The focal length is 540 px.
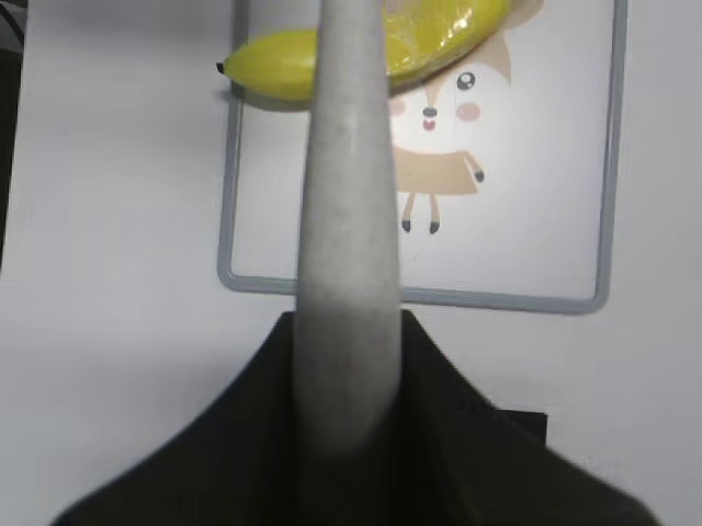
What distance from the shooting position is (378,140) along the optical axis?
0.300 ft

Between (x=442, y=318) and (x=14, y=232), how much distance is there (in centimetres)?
24.7

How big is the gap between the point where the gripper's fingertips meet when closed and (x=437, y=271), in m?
0.189

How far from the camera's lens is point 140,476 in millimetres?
64

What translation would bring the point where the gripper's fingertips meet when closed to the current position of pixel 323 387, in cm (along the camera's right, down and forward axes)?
(-0.4, -0.3, -3.7)

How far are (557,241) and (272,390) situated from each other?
0.835 feet

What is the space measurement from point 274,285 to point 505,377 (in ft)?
0.461

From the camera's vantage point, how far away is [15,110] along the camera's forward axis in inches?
12.57

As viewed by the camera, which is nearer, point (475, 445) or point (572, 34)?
point (475, 445)

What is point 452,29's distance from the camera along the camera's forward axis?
275mm

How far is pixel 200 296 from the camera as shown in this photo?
308 millimetres

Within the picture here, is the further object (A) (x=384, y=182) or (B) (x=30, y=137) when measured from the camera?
(B) (x=30, y=137)

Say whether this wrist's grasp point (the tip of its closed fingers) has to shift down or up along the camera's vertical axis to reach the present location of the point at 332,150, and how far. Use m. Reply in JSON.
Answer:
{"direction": "up", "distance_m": 0.041}

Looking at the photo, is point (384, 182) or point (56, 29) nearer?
point (384, 182)

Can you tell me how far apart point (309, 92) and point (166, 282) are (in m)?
0.134

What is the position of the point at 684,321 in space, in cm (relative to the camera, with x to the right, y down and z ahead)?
(18.6, 4.4, 30.5)

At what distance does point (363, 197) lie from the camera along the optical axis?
0.289 ft

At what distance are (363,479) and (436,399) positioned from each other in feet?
0.053

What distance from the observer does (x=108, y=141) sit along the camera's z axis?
0.308 metres

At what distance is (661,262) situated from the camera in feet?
1.002

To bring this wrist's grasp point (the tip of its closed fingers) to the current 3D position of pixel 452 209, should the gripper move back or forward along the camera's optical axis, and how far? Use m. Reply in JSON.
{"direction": "forward", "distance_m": 0.183}

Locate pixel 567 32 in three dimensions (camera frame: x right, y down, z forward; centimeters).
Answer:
(12.0, -11.9, 30.5)

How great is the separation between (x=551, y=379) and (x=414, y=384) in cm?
24.6

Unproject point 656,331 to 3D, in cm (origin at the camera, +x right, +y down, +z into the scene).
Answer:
(17.1, 5.0, 30.5)

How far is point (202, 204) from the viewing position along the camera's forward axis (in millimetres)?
308
